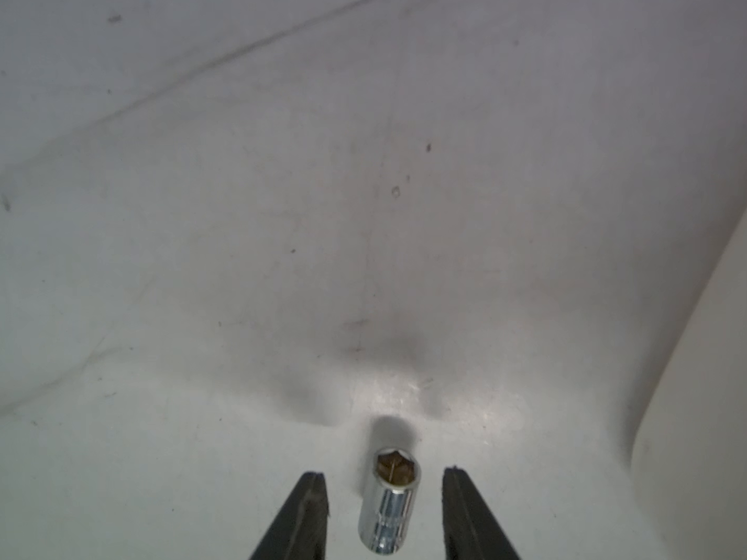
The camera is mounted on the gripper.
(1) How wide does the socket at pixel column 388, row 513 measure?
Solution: 16 mm.
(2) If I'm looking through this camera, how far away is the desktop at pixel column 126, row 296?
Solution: 95 mm.
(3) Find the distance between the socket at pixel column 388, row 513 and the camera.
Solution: 106 mm.
